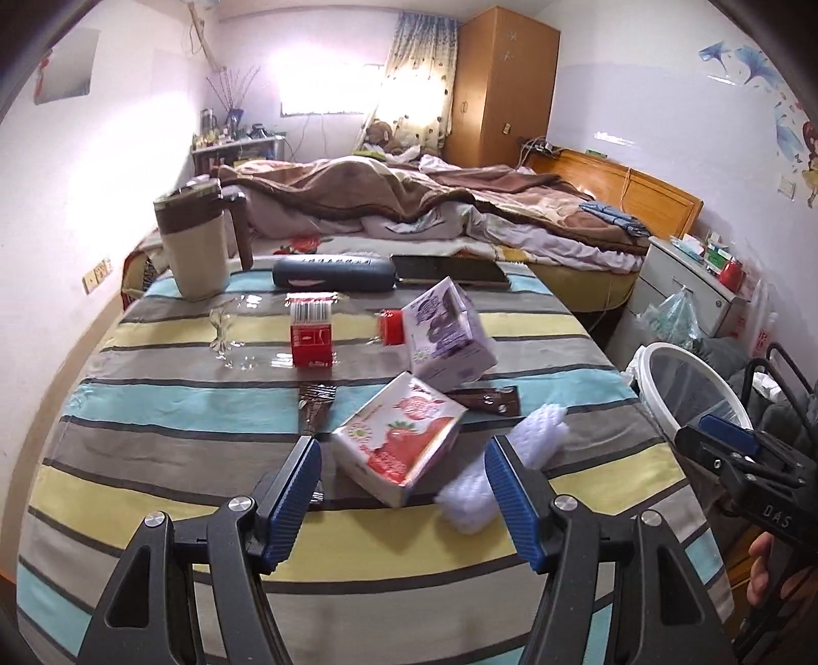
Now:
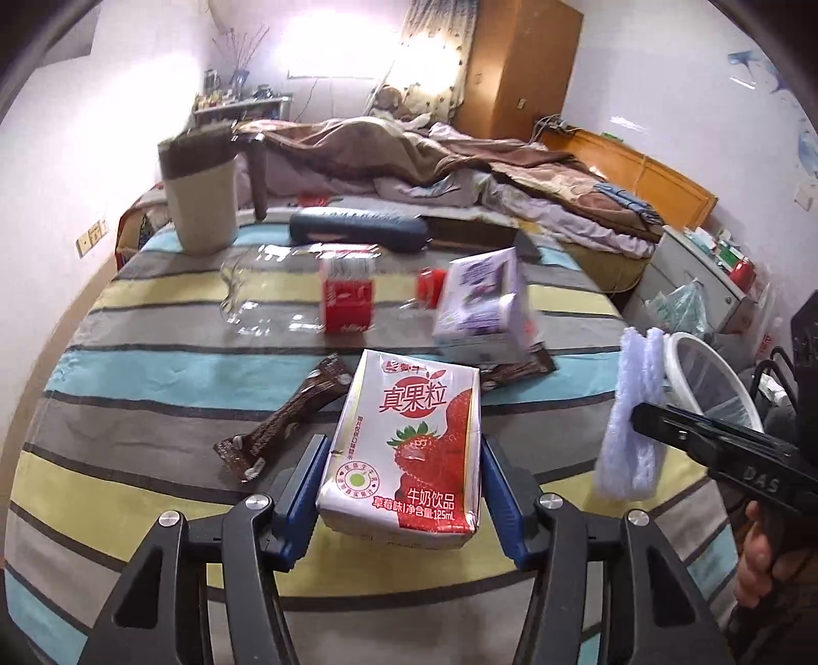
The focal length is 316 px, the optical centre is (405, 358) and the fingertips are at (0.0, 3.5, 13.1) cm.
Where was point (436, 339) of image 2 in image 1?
[396, 370]
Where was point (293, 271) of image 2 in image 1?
[273, 315]
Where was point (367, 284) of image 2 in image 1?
[325, 328]
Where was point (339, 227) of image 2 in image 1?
[315, 273]
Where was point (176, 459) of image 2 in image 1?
[175, 471]
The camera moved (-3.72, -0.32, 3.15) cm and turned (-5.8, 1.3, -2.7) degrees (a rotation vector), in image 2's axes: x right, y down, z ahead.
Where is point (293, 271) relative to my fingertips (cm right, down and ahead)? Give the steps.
Same point in image 1: (273, 315)
Lens distortion: too large to triangulate
Depth ~ 26.6 cm
Right of the camera ~ -10.2 cm
Down from the camera ~ -7.9 cm
From the fingertips = (right, down, depth) - fingertips = (-10.2, -7.9, 26.6) - (0.0, 3.5, 13.1) = (-10.2, -11.4, 13.5) cm
If I closed now, would that point be between the fingertips? no
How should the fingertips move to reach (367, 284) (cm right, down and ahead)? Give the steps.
Same point in image 1: (325, 328)
Lens distortion: small
Without the rotation = (325, 328) rotated by (5.8, -1.3, 2.7) degrees = (318, 291)
Parallax in x = 318 - 367 = -49 px
Pixels from centre = 318 - 405 = -87 px
Depth = (focal length * move right - pixels from centre * move ahead) / parallax = (316 * (-3.72) - (-87) * 3.15) / (-49) = (-1175.52 - (-274.05)) / (-49) = -901.47 / (-49) = 18.4 cm
Right of the camera ~ -2.3 cm
Down from the camera ~ -4.5 cm
From the fingertips = (right, down, depth) - fingertips = (-2.3, -4.5, 18.4) - (0.0, 3.5, 13.1) = (-2.3, -8.0, 5.3) cm
If I closed now, would that point be between the fingertips? no
